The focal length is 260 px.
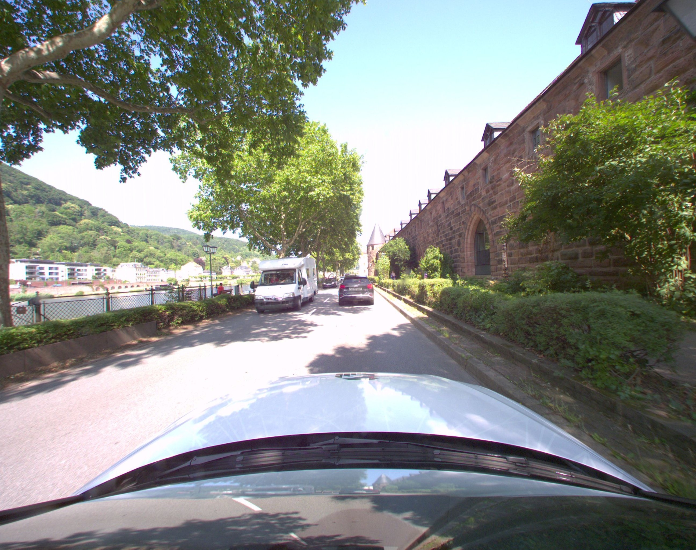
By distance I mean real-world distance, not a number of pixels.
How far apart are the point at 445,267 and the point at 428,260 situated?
4.94 ft

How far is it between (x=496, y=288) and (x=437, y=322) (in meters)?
8.42

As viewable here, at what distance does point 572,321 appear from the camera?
9.47 ft

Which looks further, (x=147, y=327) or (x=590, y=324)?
(x=147, y=327)

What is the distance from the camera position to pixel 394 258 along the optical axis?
36602 mm

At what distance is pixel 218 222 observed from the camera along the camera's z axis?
28594mm

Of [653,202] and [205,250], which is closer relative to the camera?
[653,202]

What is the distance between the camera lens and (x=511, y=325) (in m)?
4.30

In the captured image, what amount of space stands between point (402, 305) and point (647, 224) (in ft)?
23.7

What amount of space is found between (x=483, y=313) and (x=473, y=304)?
0.26 meters

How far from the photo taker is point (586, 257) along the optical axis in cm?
1007

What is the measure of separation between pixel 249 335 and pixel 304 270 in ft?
22.4

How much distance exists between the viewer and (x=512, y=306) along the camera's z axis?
401 centimetres

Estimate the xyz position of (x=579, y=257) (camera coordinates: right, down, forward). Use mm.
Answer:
(9058, -622, 10408)

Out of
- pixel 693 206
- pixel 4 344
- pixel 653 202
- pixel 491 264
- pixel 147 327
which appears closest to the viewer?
pixel 4 344

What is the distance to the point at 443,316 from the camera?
6755 mm

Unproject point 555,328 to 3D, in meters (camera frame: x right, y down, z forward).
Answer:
(2.36, 0.64, 3.04)

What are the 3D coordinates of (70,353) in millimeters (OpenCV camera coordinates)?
(-5889, 1651, 5428)

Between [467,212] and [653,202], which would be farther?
[467,212]

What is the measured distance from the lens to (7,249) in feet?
18.5

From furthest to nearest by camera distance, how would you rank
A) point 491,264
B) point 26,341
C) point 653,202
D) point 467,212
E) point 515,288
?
1. point 467,212
2. point 491,264
3. point 515,288
4. point 653,202
5. point 26,341

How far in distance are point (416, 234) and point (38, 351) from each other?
35232 mm

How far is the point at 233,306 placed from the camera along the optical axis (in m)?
12.5
